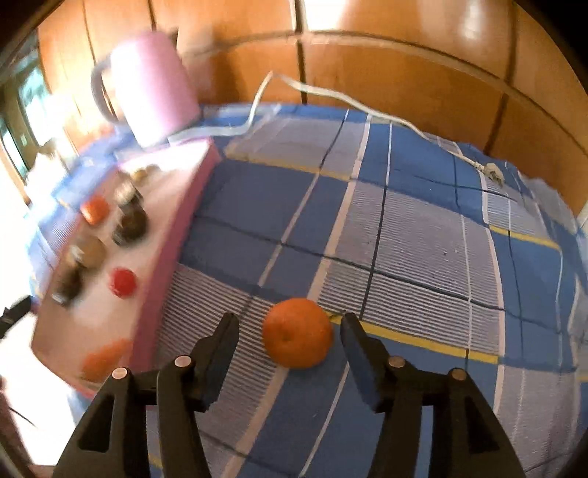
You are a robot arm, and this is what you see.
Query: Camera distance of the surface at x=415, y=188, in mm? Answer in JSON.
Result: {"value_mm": 222}
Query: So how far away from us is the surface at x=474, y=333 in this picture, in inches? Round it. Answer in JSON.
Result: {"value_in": 5}
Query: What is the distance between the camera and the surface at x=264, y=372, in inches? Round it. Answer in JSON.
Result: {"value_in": 5}
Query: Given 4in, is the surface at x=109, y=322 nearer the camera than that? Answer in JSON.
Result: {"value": false}
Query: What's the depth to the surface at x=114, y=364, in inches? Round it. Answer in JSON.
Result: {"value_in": 5}
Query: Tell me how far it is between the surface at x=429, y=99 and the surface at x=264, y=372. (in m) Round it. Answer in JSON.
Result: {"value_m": 0.46}
